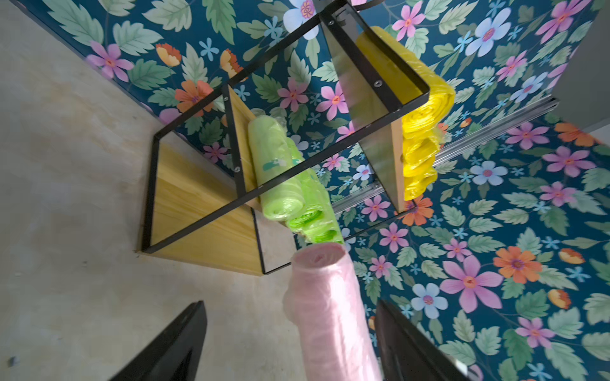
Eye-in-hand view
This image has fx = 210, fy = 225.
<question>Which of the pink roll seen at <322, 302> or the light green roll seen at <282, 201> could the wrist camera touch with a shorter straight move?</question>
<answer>The pink roll.</answer>
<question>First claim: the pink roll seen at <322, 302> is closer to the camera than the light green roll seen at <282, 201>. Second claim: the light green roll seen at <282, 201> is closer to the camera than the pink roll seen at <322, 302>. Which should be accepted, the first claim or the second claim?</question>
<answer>The first claim.</answer>
